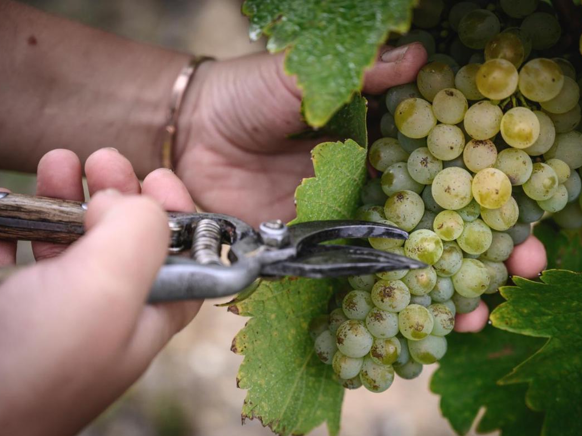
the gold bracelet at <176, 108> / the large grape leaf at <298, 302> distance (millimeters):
150
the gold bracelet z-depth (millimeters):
359
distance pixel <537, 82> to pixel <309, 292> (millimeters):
97
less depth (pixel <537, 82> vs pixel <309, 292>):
pixel <537, 82>
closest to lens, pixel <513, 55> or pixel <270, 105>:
pixel <513, 55>
